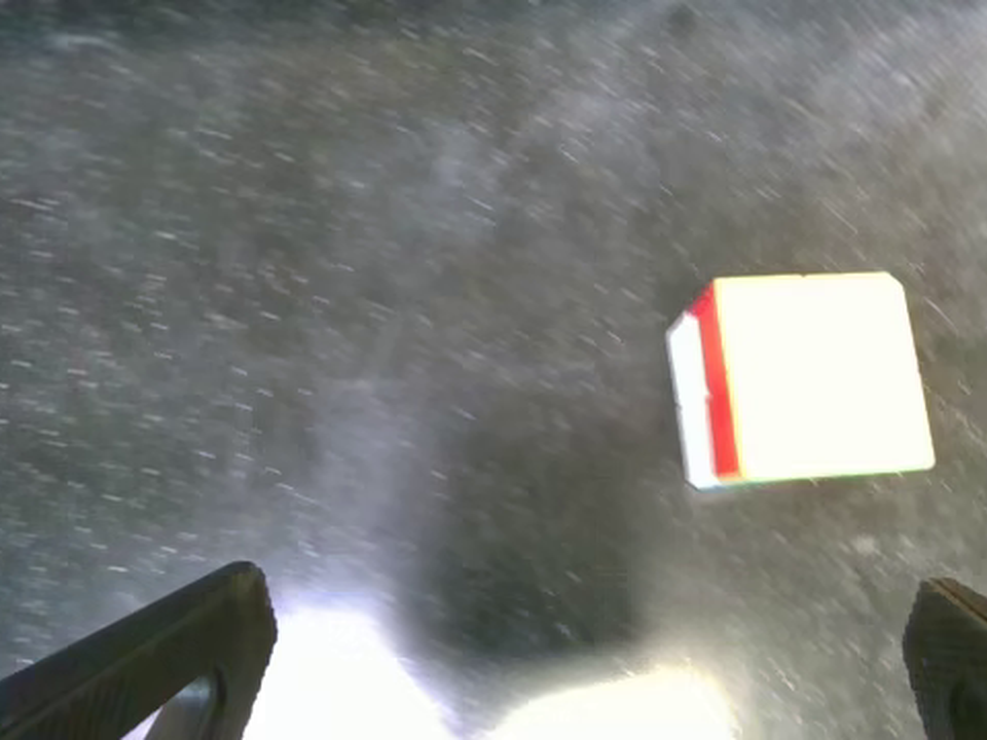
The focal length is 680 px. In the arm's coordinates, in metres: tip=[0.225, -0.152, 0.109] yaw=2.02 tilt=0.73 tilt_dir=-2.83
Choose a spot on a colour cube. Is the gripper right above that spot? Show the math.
Colour cube: at (809, 381)
Spot straight below the gripper: (549, 554)
Error right in the image ~ 0.061 m
Error up in the image ~ 0.045 m
Image right, in the arm's axes = (cos(yaw), sin(yaw)) = (cos(2.02), sin(2.02)) = (-0.434, 0.901)
Image up, in the arm's axes = (-sin(yaw), cos(yaw)) = (-0.901, -0.434)
Move = error right * image right + error up * image up = 0.061 * (-0.434, 0.901) + 0.045 * (-0.901, -0.434) = (-0.067, 0.035) m
Target = tip + move = (0.225, -0.152) + (-0.067, 0.035) = (0.158, -0.117) m
Length of the move = sqrt((-0.067)**2 + 0.035**2) = 0.076 m
Lined up (within 0.02 m)? 0.076 >= 0.02, so no
